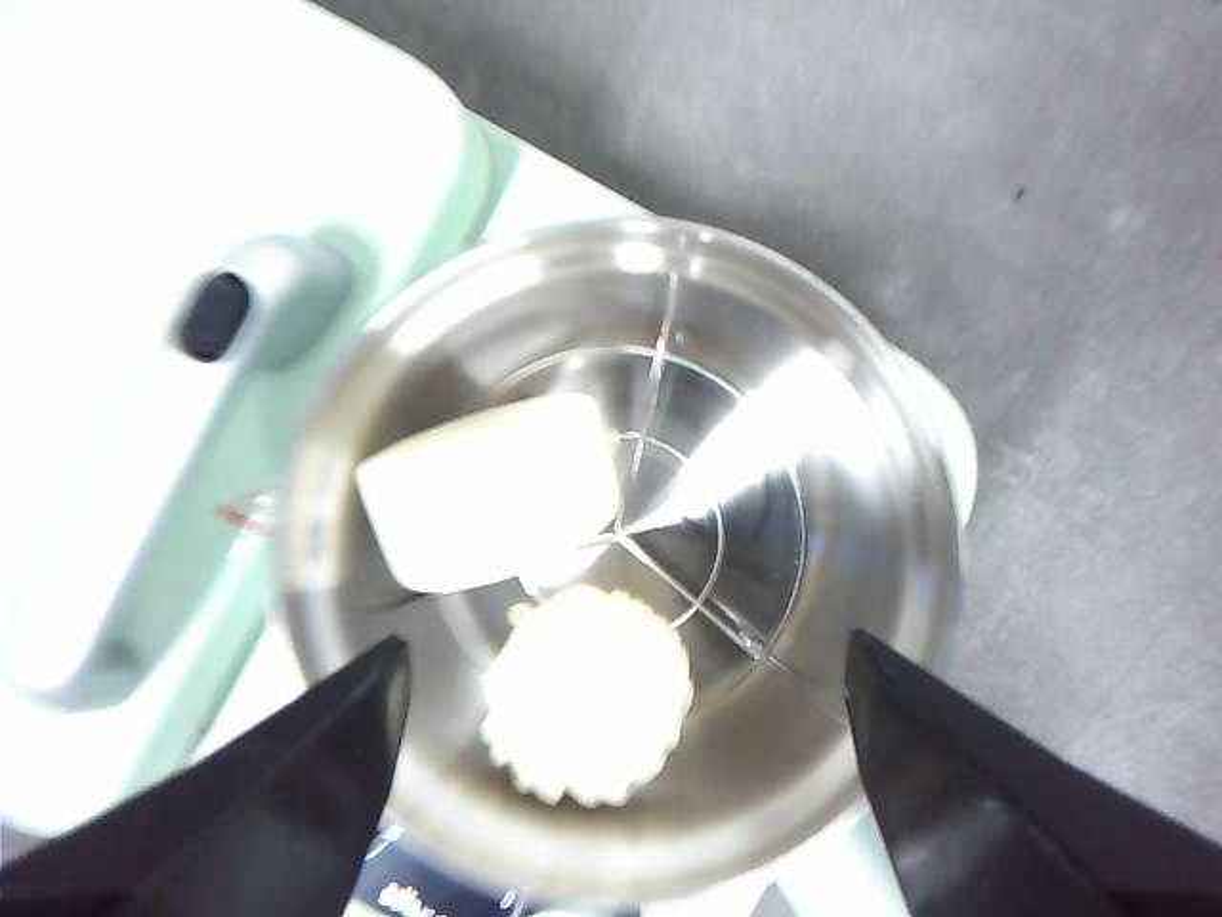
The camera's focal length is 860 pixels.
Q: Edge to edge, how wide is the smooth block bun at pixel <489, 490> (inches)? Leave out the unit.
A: 1.5
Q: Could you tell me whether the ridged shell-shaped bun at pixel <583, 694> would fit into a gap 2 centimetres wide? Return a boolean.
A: False
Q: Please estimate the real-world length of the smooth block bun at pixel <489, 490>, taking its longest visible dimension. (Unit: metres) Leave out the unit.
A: 0.063
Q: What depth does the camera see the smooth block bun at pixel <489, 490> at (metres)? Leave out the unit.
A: 0.197
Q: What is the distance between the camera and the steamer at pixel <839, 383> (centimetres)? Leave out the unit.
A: 18.8
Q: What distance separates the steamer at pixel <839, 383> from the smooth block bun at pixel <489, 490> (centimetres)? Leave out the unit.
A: 8.2
